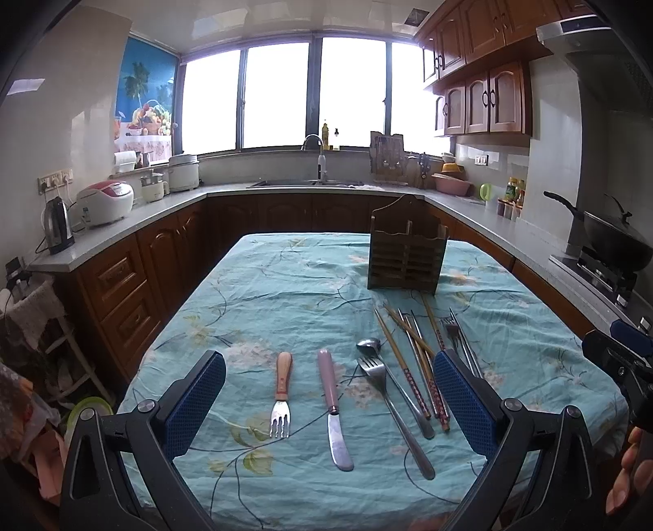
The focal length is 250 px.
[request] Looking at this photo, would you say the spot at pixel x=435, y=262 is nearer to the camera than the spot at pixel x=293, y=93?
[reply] yes
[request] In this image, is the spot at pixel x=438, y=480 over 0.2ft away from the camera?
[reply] yes
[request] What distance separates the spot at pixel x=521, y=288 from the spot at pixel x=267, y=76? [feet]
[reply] 7.4
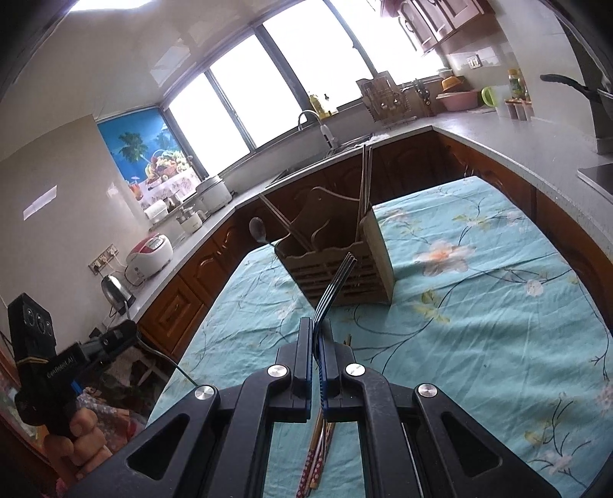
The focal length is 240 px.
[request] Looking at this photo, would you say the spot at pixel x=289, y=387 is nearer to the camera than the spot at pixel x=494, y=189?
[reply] yes
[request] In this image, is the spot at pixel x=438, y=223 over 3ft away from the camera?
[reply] no
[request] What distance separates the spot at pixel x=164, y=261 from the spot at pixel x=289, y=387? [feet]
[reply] 4.4
